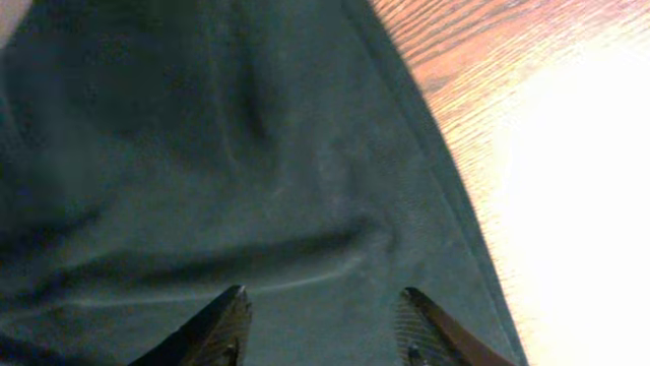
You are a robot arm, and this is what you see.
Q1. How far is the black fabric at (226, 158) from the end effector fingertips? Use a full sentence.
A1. The black fabric at (226, 158) sits 14.0 centimeters from the gripper's fingertips.

